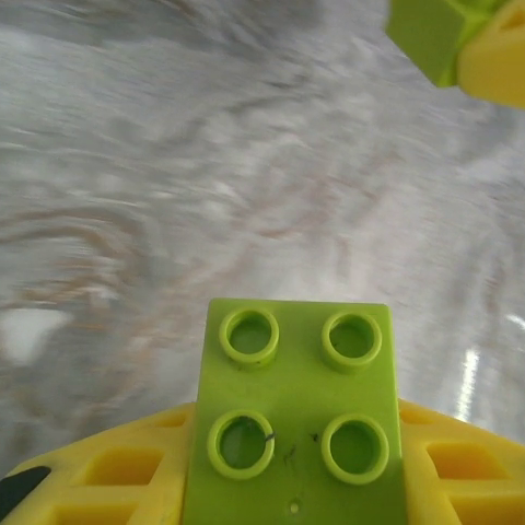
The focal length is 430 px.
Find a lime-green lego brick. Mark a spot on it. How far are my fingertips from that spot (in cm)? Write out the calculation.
Where the fingertips would meet: pixel (290, 424), depth ≈ 9.3 cm
Lime-green lego brick: pixel (316, 374), depth ≈ 6.6 cm
Ahead = object depth - fingertip depth = 6.6 - 9.3 = -2.7 cm
Right of the fingertips ≈ 0.4 cm
Down from the fingertips ≈ -1.8 cm
Total distance = √(ahead² + right² + down²) = √((-2.7)² + 0.4² + (-1.8)²) = 3.3 cm
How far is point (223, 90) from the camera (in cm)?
23.3
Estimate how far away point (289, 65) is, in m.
0.272
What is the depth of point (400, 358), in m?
0.222
